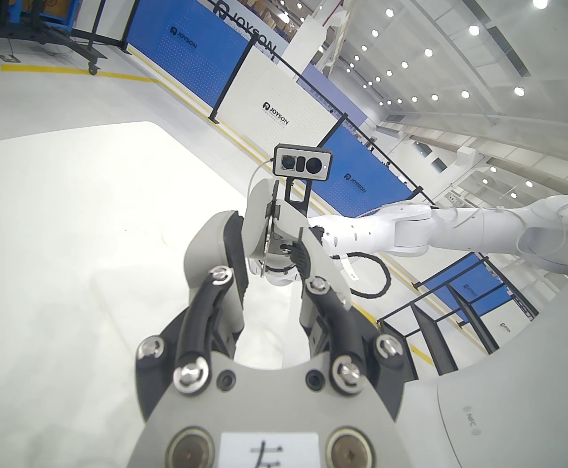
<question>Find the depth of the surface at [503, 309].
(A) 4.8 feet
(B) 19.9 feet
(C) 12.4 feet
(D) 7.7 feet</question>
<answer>(C) 12.4 feet</answer>
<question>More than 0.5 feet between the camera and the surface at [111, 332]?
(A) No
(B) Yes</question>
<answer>(B) Yes</answer>
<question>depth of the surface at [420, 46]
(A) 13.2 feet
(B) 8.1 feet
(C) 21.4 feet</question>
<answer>(A) 13.2 feet</answer>
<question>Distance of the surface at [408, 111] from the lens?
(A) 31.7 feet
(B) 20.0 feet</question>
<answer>(B) 20.0 feet</answer>
